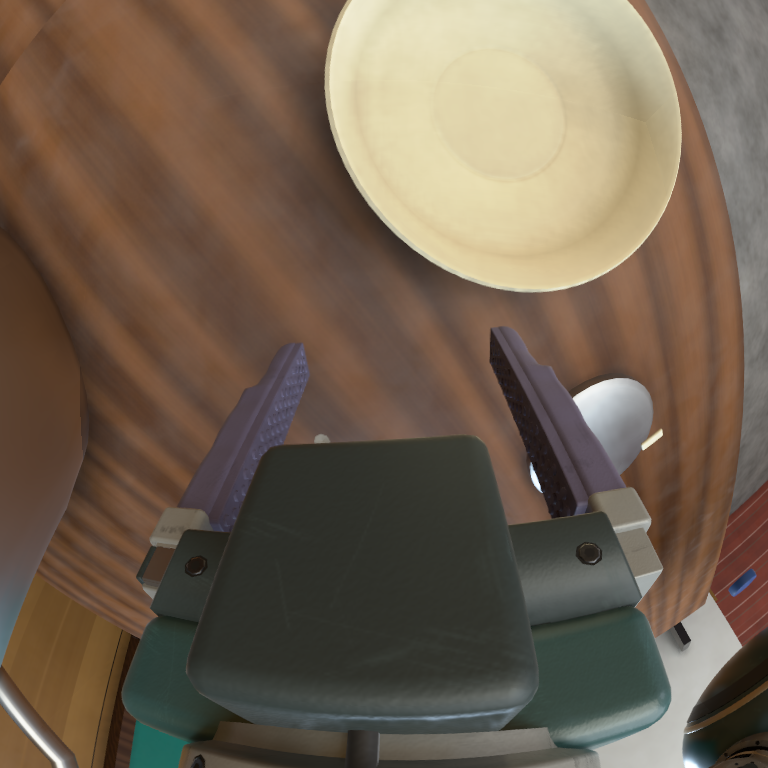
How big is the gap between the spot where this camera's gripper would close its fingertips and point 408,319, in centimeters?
6.0

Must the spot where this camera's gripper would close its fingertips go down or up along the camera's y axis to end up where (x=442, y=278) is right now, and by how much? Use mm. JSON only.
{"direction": "up", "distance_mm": 46}

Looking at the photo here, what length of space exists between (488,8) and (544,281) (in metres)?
0.149

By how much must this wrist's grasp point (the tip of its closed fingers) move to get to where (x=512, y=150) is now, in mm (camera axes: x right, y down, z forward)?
(63, -110, 4)

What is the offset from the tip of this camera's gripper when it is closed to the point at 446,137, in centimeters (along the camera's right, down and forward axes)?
(2.6, -11.1, -0.1)

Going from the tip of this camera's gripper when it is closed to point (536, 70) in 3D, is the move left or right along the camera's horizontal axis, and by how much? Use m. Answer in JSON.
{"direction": "right", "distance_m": 0.076}

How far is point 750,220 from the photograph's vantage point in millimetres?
1034

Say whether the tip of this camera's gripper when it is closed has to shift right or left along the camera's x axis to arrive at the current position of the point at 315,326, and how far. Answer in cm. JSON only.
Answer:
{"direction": "left", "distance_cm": 4.5}

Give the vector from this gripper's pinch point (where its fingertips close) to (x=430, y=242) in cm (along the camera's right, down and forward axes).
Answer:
(1.4, -4.7, -0.8)

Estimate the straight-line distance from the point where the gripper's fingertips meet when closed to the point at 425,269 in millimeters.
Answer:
67

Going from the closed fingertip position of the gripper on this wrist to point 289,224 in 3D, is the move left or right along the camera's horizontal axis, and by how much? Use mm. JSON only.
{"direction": "left", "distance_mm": 56}

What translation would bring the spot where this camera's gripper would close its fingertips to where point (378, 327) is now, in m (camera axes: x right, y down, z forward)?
(-0.009, -0.019, 0.055)

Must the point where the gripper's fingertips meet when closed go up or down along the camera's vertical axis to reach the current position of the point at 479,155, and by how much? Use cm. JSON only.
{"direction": "up", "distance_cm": 10.4}

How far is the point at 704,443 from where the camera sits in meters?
0.324

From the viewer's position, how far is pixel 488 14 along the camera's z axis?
127 mm

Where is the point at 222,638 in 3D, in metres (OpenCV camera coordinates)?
(-0.014, 0.023, 0.027)

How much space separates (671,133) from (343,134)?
17.0 centimetres

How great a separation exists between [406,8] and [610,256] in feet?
0.520

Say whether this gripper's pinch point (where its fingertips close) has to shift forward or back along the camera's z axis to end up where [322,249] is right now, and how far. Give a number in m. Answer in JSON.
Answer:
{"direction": "forward", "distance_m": 0.029}

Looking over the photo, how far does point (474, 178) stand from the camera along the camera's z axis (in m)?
0.178
